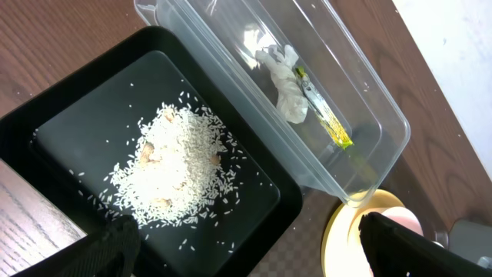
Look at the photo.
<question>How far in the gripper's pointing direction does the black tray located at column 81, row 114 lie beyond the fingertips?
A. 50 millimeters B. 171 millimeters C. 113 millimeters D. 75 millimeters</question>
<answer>B</answer>
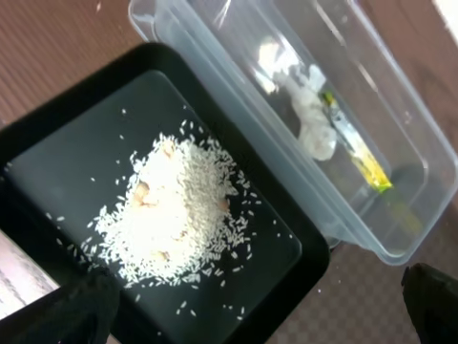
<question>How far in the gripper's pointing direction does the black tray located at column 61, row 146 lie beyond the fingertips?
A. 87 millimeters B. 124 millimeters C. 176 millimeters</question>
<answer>C</answer>
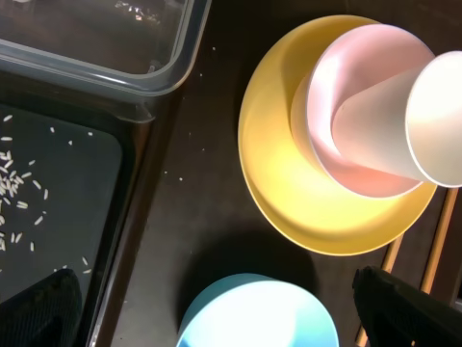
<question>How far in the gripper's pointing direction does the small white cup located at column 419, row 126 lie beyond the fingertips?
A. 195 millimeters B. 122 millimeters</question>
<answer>B</answer>
